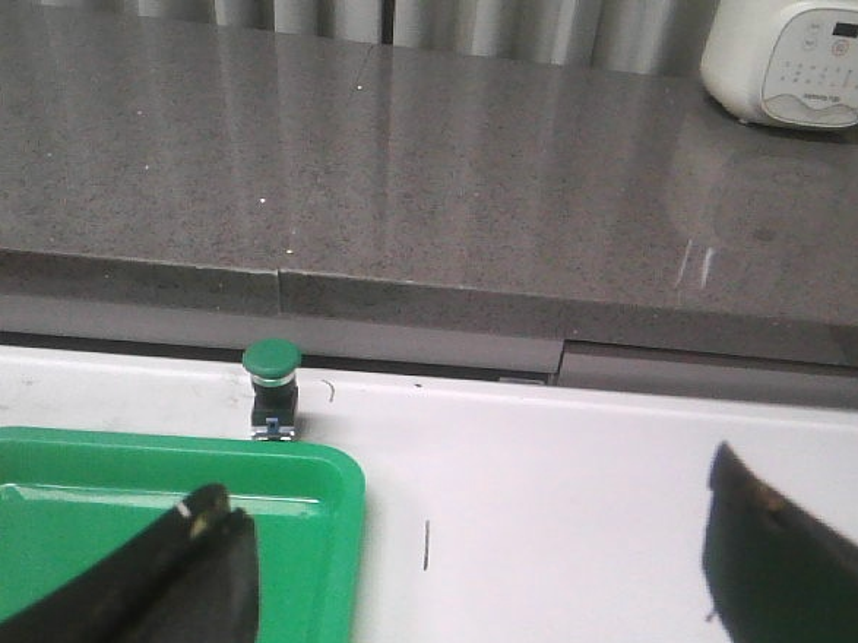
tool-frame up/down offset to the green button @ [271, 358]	Down by 11.5cm
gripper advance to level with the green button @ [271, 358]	34.9cm
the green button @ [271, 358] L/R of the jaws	Left
